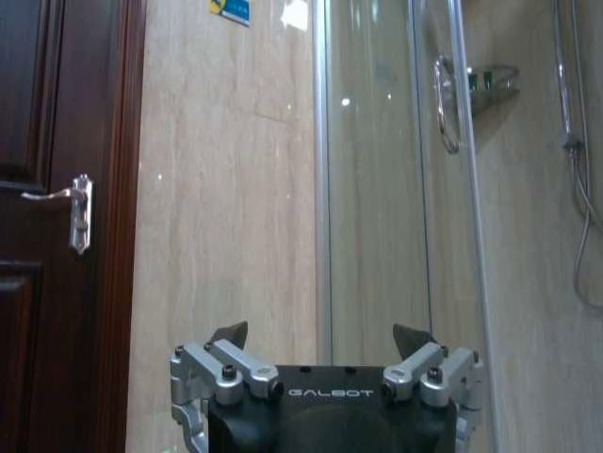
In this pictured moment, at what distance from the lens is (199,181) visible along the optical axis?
2.551 feet

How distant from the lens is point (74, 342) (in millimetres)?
696

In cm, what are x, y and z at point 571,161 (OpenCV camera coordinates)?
(92.5, -18.4, 103.5)

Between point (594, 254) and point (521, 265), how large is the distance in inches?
8.49

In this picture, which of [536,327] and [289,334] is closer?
[289,334]

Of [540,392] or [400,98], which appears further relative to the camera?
[540,392]

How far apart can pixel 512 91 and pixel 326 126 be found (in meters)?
0.860

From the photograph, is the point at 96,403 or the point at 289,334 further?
the point at 289,334

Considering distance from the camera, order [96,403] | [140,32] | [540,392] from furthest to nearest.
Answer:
[540,392] → [140,32] → [96,403]

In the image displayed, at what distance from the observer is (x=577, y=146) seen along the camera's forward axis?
1021 millimetres

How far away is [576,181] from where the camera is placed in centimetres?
102.5

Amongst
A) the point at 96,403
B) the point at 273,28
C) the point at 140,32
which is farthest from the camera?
the point at 273,28

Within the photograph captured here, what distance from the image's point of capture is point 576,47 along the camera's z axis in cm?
104.9

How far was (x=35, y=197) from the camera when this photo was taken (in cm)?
69.4

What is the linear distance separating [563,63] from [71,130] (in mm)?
1546

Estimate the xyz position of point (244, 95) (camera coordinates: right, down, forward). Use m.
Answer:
(-0.167, -0.291, 0.862)

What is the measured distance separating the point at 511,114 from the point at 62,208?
5.073ft

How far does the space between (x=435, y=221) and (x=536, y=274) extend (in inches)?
32.06

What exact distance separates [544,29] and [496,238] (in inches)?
24.21

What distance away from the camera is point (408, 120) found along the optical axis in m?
0.664

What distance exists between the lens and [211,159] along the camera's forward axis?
799mm

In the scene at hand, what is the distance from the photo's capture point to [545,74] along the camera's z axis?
1133 millimetres

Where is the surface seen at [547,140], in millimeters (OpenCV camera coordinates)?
(910, -258, 1117)
